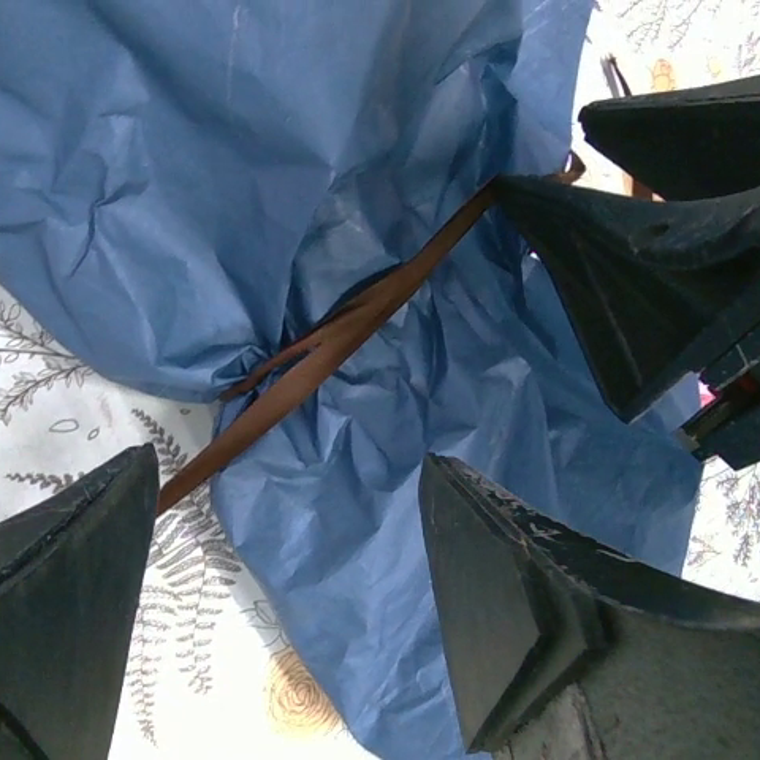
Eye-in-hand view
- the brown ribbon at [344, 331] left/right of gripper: Right.
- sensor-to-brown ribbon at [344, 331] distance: 7.3 in.
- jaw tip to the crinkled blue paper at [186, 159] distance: 3.2 in.
